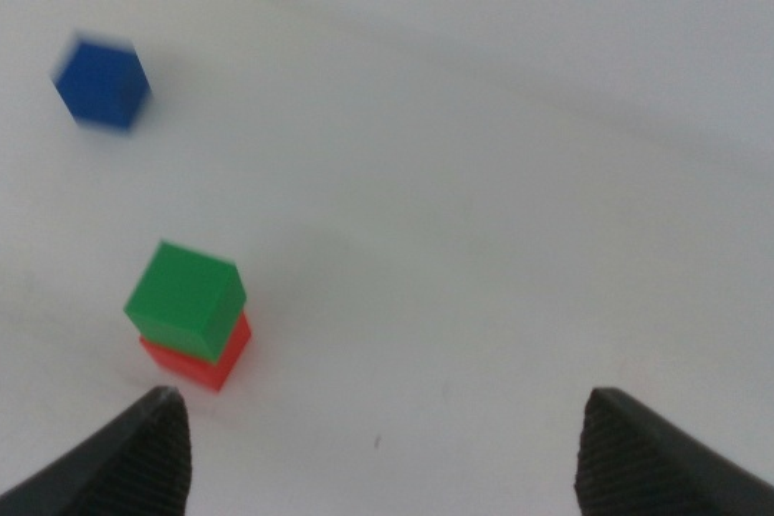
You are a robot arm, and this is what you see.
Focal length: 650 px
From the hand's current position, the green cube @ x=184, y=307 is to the left.
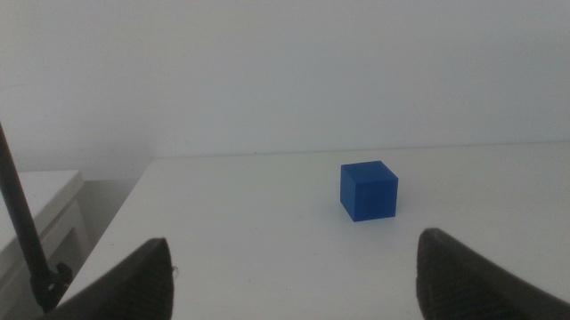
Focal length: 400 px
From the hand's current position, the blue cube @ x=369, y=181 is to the right.
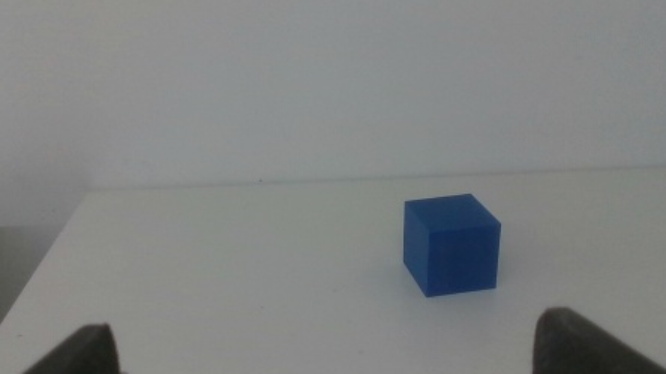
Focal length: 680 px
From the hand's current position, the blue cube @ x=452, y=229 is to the right.
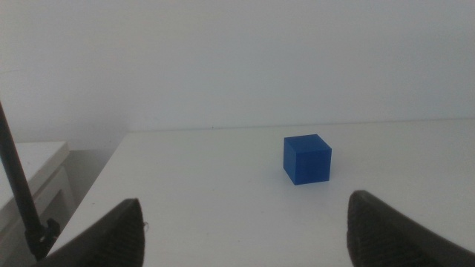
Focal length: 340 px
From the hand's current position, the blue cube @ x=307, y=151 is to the right.
